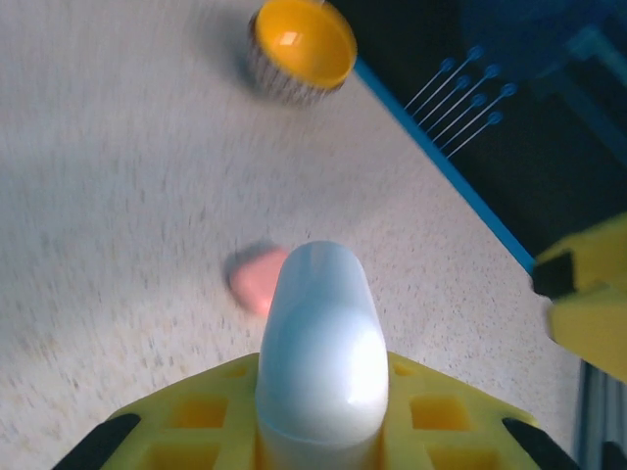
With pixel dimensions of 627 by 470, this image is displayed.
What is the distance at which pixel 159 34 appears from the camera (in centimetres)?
40.0

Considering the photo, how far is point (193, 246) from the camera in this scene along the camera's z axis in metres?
0.293

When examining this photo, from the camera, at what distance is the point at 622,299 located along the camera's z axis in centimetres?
11.8

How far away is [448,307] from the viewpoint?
421 mm

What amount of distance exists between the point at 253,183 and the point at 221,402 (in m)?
0.306

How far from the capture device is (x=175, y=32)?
41.6 centimetres

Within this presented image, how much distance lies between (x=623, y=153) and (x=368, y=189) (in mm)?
355

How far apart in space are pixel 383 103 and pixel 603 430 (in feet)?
1.769

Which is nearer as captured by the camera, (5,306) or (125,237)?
(5,306)

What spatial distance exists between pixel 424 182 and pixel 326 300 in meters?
0.501

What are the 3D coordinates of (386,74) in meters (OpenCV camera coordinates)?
(0.124, -0.271, 0.645)

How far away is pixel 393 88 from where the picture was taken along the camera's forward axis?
0.647 meters

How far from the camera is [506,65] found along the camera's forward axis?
53.9cm

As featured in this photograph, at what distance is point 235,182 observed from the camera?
1.147 ft

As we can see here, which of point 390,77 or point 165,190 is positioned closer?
point 165,190

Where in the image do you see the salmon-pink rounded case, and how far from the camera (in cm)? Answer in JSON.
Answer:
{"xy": [250, 280], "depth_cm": 28.1}

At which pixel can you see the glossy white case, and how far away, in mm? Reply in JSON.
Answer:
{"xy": [321, 348], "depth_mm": 59}

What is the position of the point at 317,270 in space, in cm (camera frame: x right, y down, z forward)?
(0.1, 0.8, 8.3)

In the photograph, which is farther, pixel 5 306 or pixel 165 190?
pixel 165 190
